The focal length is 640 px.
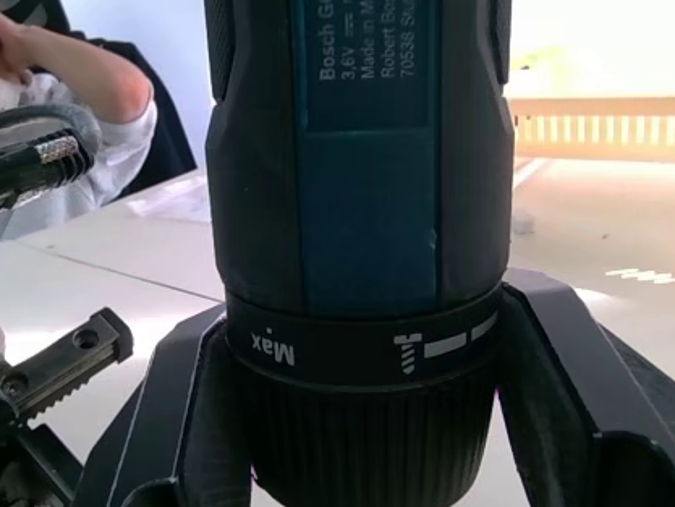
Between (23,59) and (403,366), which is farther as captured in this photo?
(23,59)

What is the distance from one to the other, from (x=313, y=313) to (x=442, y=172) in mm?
21

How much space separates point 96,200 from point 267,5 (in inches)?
38.09

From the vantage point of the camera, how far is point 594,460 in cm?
6.2

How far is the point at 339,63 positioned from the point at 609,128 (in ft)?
1.455

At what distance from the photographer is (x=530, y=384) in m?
0.074

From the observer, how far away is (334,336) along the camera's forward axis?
72 millimetres

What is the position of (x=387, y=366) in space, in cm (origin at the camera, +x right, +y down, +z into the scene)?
(0.6, 1.3, 7.3)

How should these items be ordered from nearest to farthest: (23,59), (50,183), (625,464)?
(625,464) < (50,183) < (23,59)

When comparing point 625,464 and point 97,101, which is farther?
point 97,101

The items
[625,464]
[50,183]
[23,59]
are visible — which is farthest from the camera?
[23,59]

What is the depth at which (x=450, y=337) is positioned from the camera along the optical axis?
7.5cm

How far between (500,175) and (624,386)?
0.026 meters

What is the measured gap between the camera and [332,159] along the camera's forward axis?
0.067 metres

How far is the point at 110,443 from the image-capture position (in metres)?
0.066

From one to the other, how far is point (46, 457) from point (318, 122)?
0.105 m

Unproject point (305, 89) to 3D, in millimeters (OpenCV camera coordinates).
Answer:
(-3, -17, 66)

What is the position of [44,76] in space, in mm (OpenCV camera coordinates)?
(-429, -259, 907)

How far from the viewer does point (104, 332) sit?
15.3 cm

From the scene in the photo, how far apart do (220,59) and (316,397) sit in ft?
0.133

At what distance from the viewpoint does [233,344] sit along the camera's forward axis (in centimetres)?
8.2

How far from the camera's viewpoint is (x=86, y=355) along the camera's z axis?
14.9 centimetres
